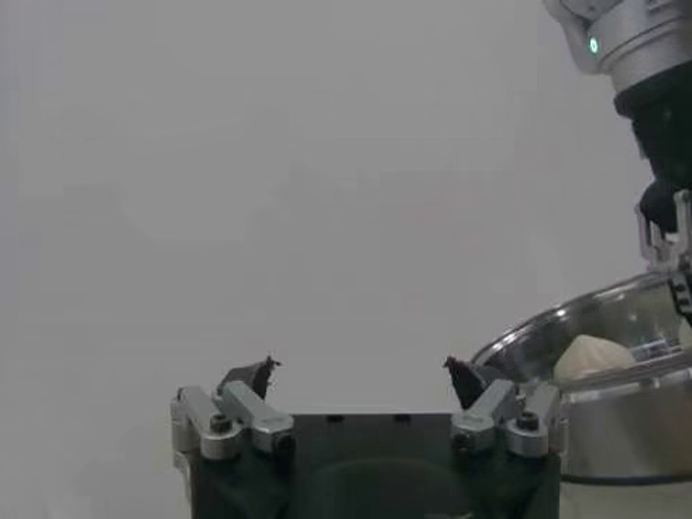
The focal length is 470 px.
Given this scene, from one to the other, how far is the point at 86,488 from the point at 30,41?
2.025 ft

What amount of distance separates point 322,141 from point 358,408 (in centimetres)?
39.9

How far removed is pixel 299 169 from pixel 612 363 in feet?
1.522

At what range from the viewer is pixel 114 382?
2.085 feet

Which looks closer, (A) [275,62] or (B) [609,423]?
(B) [609,423]

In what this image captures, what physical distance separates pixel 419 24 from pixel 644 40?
18.85 inches

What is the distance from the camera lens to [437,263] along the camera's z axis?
70.9 cm

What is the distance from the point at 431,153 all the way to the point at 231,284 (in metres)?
0.359

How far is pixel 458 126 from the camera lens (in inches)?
28.29

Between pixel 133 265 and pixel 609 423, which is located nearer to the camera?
pixel 609 423

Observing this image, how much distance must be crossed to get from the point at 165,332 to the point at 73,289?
0.136 metres

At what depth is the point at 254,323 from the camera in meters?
0.667

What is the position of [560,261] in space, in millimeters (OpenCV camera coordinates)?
(331, 3, 722)

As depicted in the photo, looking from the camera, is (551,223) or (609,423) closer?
(609,423)

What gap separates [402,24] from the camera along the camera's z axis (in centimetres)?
70.9

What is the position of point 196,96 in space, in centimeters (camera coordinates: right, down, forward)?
(-21.4, -23.2, 65.7)

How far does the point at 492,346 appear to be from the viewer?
0.492m

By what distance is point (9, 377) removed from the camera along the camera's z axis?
614 mm

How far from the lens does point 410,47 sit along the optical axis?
710 mm

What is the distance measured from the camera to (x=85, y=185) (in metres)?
0.631

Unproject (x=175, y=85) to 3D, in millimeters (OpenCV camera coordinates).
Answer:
(-242, -247, 651)
